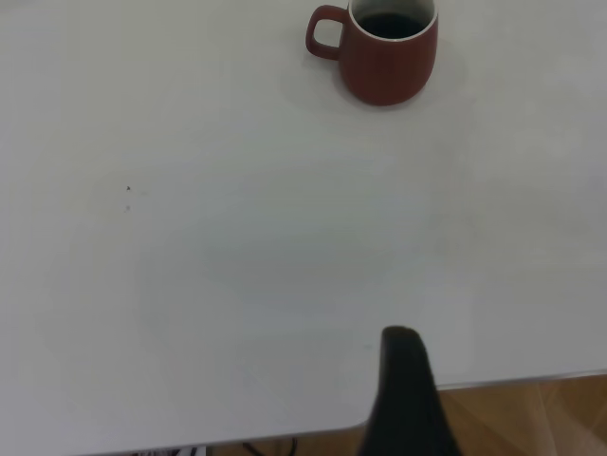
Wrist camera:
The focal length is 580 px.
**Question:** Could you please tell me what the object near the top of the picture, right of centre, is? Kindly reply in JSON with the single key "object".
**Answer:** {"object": "mug"}

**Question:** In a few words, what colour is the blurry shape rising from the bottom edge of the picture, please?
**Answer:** Black or very dark

**Question:** So how far away from us is pixel (589, 394) in this picture (mm)? Tell me briefly.
**Answer:** Estimated at 1358 millimetres.

**Question:** For this image, determine the depth of the cup at (384, 53). [mm] Tell me briefly.
**Answer:** Depth: 527 millimetres.

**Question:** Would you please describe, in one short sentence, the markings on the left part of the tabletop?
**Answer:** There are a couple of tiny dark specks on it.

